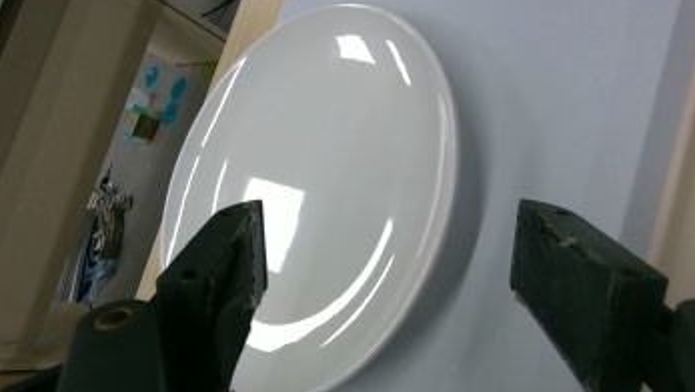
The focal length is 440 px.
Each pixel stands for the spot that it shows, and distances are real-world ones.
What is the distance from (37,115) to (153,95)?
0.82m

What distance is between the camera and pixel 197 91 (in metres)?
1.76

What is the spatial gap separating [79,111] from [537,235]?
56.87 inches

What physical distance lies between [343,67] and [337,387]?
6.14 inches

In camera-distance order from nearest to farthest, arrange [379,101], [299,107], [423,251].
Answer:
[423,251]
[379,101]
[299,107]

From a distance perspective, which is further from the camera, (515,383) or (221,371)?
(515,383)

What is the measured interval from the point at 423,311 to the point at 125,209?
6.367 ft

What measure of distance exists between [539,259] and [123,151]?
2.21 meters

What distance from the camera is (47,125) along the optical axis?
120.9 cm

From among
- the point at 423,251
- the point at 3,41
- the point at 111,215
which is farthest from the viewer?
the point at 111,215

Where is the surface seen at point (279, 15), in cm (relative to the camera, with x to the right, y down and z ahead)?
(-4.6, -12.3, 29.7)

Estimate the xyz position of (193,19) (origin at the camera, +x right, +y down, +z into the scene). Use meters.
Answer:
(-0.518, -0.597, 1.474)

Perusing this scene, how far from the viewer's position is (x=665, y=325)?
67mm

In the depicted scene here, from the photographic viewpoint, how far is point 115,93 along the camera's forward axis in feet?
4.33

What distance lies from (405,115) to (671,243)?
11.5 centimetres

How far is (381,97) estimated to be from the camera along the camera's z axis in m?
0.21

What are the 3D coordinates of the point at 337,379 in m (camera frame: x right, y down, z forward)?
(-0.004, 0.073, 0.171)

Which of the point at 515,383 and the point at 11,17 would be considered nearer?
the point at 515,383

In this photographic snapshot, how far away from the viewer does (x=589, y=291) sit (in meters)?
0.07

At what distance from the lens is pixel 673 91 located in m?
0.13

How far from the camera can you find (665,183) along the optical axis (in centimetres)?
12.5

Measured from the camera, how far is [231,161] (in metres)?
0.27

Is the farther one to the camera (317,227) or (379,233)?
(317,227)
